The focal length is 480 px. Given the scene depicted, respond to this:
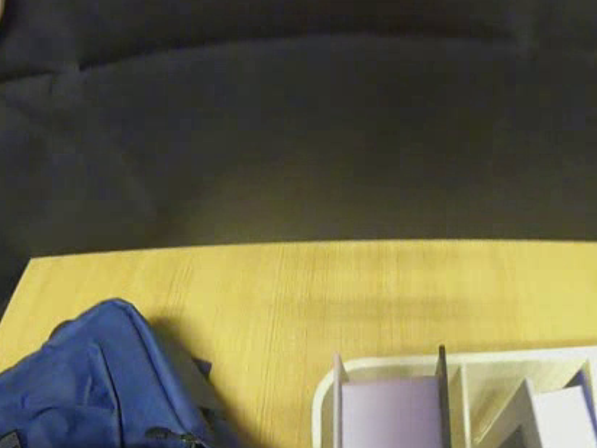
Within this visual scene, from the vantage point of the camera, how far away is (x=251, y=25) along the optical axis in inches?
11.25

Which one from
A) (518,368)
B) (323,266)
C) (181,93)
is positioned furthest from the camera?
(323,266)

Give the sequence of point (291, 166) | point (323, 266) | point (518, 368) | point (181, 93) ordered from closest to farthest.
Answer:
point (518, 368) → point (181, 93) → point (291, 166) → point (323, 266)

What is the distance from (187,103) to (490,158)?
0.849 ft

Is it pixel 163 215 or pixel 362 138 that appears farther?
pixel 163 215

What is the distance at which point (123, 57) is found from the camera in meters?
0.311

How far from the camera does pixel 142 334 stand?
358mm

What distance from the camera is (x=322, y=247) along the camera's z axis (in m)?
0.550

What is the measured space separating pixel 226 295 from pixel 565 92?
0.412m

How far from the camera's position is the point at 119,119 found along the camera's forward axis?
37.1cm

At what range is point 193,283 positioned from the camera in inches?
21.38

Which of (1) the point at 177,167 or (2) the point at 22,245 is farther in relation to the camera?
(2) the point at 22,245

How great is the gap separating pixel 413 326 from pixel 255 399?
183 millimetres

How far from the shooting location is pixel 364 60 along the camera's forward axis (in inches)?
12.13

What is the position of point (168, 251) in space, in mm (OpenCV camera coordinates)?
(-166, 34, 583)

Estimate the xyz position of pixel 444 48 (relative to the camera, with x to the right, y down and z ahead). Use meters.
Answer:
(0.091, -0.140, 0.289)

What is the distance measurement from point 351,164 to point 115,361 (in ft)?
0.904

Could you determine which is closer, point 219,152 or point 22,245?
point 219,152

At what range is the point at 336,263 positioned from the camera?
533mm

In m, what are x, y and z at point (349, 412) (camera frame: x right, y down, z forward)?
(0.015, 0.067, 0.135)

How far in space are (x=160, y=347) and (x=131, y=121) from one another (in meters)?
0.212

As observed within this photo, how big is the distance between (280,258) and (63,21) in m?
0.380

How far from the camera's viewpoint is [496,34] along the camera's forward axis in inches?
10.57
